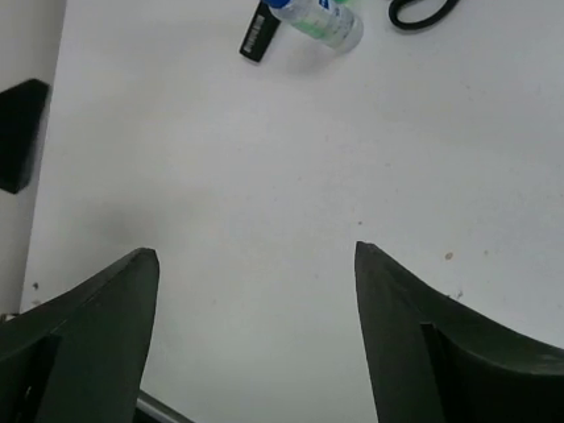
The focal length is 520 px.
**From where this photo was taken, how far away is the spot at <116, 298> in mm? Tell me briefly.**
Roughly 112 mm.

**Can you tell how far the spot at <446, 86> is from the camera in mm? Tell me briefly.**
The depth is 361 mm.

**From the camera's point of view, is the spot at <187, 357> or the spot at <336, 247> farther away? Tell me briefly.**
The spot at <187, 357>, by depth.

